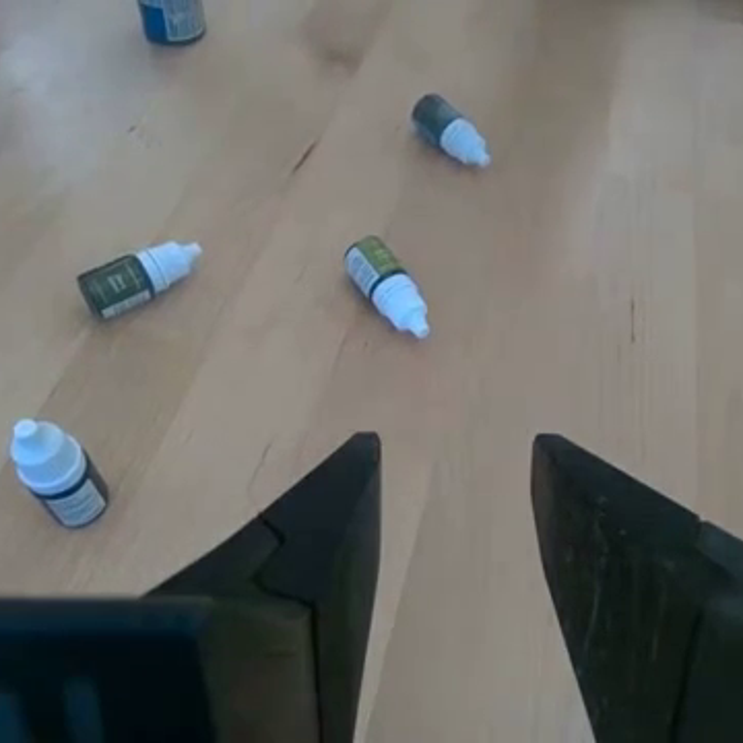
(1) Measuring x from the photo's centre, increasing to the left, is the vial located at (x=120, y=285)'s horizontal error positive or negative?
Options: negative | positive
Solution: positive
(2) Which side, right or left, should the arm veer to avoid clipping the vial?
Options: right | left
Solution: right
